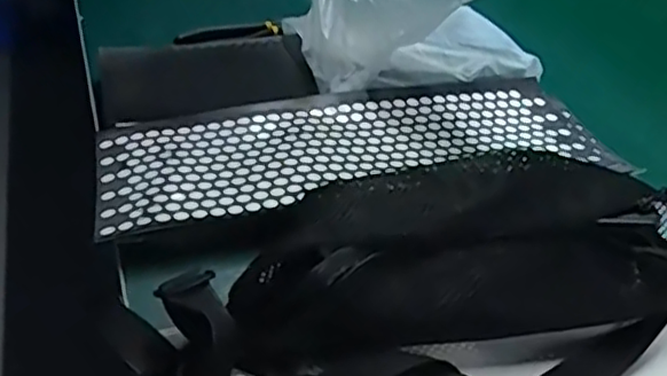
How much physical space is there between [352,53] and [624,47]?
2.003 feet

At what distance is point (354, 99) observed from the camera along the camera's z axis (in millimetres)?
570

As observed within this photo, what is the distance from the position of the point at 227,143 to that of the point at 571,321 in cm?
27.2

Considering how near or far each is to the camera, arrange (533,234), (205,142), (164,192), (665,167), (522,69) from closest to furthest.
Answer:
(533,234) → (164,192) → (205,142) → (522,69) → (665,167)

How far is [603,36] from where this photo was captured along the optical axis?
104.8 cm

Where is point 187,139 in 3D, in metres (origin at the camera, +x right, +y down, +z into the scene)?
(-0.109, -0.036, 0.527)

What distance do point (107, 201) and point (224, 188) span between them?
0.251ft

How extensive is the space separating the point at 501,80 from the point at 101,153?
33.7cm

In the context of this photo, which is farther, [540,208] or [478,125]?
[478,125]

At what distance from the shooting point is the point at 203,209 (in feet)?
1.516

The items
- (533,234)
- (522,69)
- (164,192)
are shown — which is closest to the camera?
(533,234)

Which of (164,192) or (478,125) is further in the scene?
(478,125)

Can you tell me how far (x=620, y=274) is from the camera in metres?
0.405

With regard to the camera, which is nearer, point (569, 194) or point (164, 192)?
point (569, 194)

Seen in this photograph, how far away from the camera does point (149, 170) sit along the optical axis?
1.615ft

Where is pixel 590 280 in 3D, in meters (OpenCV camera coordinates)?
(0.146, 0.052, 0.402)

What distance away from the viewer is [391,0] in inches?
21.56

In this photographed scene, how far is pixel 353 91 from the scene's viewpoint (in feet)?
1.885

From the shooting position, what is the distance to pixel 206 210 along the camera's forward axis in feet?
1.514

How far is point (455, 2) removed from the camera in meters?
0.512

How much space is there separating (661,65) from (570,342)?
0.754m

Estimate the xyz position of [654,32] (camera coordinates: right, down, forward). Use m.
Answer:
(0.479, -0.231, 1.057)

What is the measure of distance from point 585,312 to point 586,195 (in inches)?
2.84
